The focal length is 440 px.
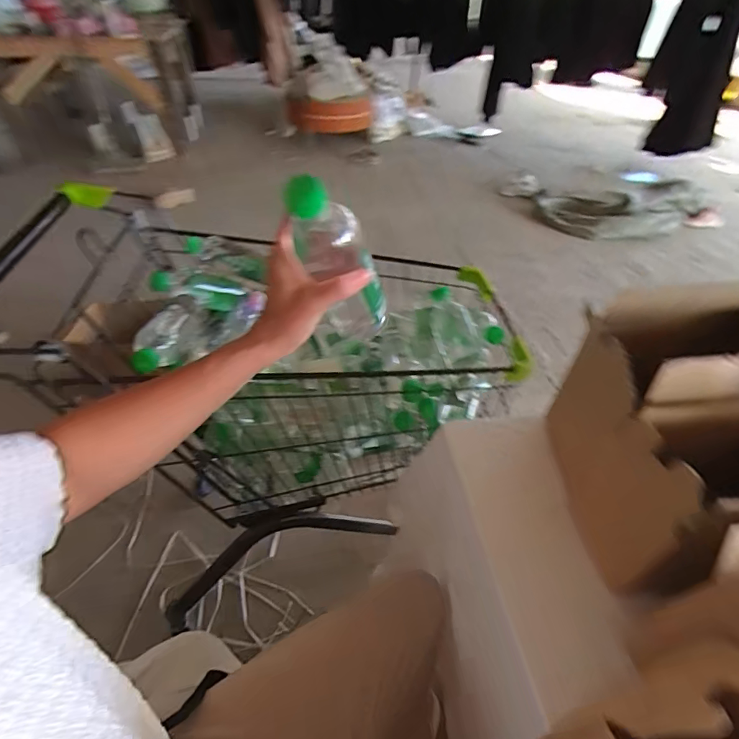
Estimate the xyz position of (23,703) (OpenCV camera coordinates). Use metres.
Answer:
(-0.183, 0.177, 0.234)

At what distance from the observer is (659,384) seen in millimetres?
375

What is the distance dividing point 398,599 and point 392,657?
0.07 m

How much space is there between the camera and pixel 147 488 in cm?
141.1

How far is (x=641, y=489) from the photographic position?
0.57 meters

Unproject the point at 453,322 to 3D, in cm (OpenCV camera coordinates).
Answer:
(14.9, -8.4, 78.1)

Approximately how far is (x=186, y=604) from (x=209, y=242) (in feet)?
2.51

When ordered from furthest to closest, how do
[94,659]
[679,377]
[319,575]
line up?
[319,575] > [679,377] > [94,659]

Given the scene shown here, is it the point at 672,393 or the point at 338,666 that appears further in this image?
the point at 338,666

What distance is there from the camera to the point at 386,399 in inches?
28.96

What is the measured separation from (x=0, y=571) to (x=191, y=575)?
3.274 feet

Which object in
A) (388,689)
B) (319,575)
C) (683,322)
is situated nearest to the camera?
(683,322)

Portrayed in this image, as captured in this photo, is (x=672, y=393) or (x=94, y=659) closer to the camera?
(x=94, y=659)

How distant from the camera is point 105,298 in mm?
695

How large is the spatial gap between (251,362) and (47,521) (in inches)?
8.10

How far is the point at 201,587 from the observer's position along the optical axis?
0.93 m

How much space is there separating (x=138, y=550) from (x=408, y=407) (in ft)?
3.20

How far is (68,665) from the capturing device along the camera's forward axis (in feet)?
0.89

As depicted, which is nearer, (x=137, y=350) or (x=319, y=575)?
(x=137, y=350)

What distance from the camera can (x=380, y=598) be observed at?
24.79 inches

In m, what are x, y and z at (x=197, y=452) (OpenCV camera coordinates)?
(-0.272, 0.131, 0.697)

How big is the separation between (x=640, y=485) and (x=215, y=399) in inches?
21.12

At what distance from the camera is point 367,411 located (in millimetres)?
746
